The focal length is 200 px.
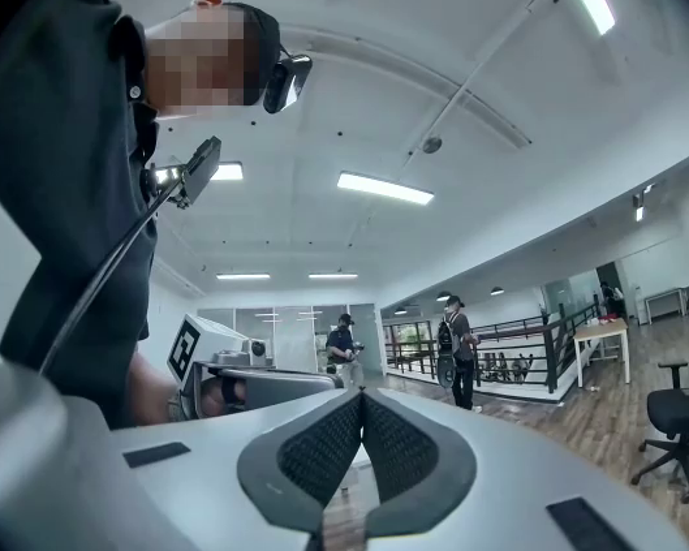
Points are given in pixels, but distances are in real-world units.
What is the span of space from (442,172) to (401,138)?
891 mm

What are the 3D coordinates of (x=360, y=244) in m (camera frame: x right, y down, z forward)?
(0.372, -0.759, 4.715)

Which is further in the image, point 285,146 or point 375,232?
point 375,232

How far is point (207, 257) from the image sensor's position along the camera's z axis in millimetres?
4653

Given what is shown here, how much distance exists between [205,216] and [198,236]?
767 mm

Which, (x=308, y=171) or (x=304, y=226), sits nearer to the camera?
(x=308, y=171)

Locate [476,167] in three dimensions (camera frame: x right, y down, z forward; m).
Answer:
(2.022, -1.753, 2.523)

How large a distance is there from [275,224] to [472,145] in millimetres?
3631

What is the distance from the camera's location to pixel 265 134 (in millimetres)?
2115

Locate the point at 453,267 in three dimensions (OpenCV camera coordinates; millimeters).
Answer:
(1979, -166, 3258)

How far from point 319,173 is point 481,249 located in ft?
9.05

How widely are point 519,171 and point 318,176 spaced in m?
2.93

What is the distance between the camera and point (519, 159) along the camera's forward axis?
1.96m

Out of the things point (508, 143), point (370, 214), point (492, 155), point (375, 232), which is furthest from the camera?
point (375, 232)

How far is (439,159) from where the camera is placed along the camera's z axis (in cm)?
247.0

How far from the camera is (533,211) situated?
6.065 ft

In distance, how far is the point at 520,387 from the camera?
2025 mm

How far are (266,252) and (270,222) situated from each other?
119.4cm

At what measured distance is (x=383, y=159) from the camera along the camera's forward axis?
2597mm

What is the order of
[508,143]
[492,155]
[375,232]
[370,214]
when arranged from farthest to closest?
[375,232], [370,214], [492,155], [508,143]

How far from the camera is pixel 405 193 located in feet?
7.09

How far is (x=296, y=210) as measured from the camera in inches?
138.14

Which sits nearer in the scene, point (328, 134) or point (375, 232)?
point (328, 134)
